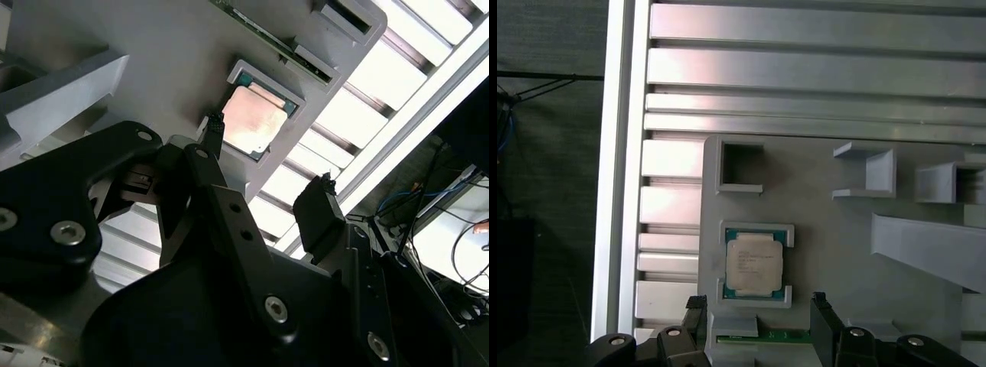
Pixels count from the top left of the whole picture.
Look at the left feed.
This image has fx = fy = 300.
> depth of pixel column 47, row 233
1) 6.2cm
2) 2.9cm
1)
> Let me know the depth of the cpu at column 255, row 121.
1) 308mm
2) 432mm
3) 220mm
3)
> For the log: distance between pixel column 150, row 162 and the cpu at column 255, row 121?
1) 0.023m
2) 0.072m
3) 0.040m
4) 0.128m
4)
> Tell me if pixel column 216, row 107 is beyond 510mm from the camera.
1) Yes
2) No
2)
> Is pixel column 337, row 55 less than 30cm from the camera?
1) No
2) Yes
2)
